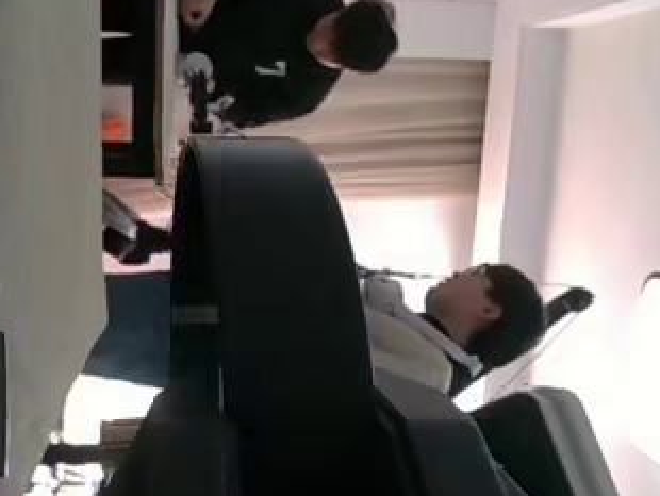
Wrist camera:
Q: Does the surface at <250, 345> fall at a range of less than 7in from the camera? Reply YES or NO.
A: YES.
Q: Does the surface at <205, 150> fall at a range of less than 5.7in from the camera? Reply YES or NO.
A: YES.
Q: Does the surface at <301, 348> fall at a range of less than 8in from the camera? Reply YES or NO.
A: YES.
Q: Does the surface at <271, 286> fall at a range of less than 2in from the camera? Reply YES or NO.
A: NO.
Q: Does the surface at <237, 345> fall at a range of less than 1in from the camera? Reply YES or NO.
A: NO.
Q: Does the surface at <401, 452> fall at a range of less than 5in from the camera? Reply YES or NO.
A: YES.
